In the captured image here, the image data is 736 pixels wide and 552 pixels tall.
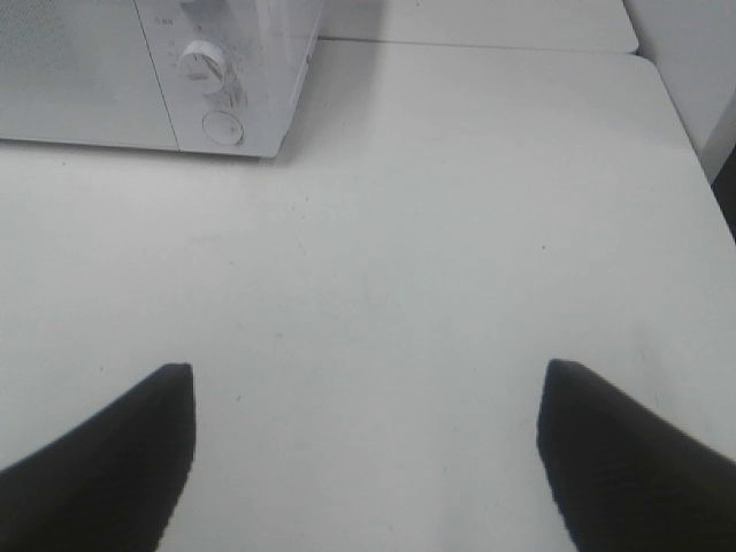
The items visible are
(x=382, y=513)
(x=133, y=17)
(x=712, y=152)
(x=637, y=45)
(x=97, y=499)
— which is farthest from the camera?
(x=637, y=45)

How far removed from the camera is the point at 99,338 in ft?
1.387

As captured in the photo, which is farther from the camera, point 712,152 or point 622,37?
point 622,37

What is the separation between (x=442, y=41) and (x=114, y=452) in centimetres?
69.7

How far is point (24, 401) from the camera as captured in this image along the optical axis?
1.280ft

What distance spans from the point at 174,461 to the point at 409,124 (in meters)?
0.524

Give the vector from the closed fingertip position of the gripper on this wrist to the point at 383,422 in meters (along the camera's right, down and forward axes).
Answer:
(0.010, 0.081, 0.260)

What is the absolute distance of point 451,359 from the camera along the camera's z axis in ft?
1.353

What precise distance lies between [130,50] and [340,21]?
1.115 feet

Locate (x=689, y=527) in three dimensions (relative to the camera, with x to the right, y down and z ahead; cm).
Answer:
(4.0, 3.4, 7.1)

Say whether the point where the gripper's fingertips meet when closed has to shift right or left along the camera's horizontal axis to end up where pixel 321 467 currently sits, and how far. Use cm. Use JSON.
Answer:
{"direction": "left", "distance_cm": 2.9}

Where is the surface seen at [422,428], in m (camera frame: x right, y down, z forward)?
(0.036, 0.115, 0.378)

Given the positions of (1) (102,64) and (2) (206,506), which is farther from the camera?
(1) (102,64)

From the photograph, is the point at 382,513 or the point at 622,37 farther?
the point at 622,37

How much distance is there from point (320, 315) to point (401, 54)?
384 mm

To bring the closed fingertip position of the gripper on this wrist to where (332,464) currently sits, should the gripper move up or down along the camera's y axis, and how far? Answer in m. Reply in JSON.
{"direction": "down", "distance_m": 0.101}

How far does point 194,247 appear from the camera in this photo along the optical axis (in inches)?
18.95

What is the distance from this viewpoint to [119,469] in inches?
3.33

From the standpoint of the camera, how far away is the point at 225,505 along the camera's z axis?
0.347 metres

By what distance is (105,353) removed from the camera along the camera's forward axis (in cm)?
41.5

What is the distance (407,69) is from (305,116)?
5.68 inches

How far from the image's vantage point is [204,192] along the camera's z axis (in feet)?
1.721

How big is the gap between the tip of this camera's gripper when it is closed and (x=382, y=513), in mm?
255

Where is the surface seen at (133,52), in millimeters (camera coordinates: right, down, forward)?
(-188, -161, 464)

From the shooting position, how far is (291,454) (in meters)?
0.367

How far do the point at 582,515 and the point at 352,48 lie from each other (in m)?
0.660

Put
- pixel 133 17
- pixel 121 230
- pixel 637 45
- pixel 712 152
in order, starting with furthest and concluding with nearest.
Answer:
pixel 637 45, pixel 712 152, pixel 121 230, pixel 133 17
